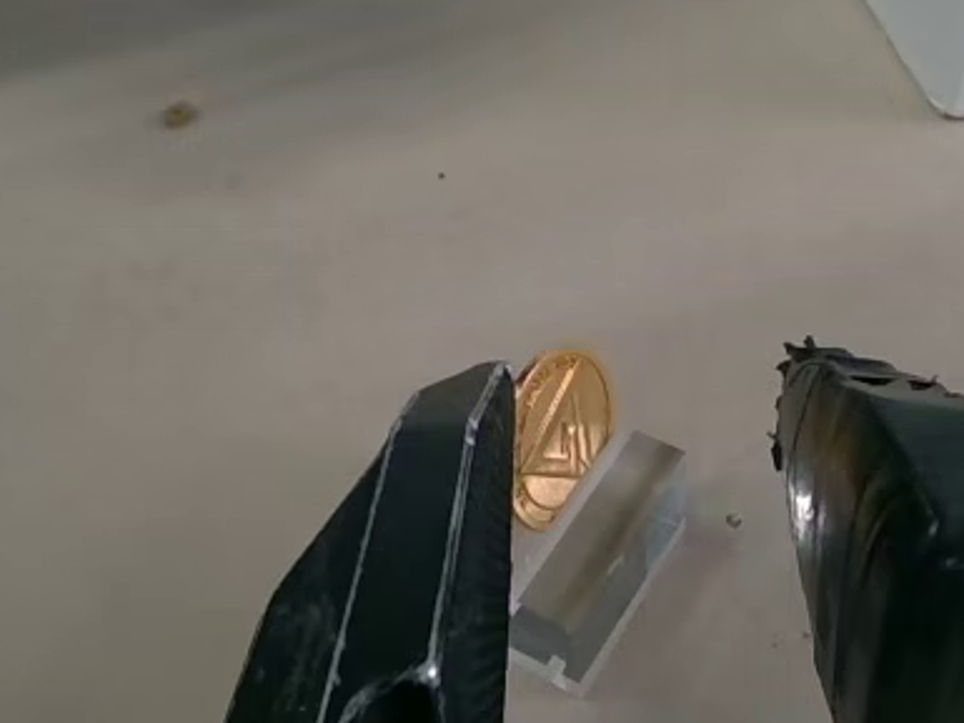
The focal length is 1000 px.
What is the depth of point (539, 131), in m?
0.219
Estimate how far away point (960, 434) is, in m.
0.074
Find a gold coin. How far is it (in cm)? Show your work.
Location: (562, 391)
Opposite edges: (562, 509), (567, 352)
Apparent span = √((567 − 562)² + (509 − 352)²) = 157 px
Actual span ≈ 2.1 cm
Distance from the camera = focal length × actual span ÷ apparent span = 1000 × 2.1 ÷ 157 = 13.4 cm
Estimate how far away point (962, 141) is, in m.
0.208
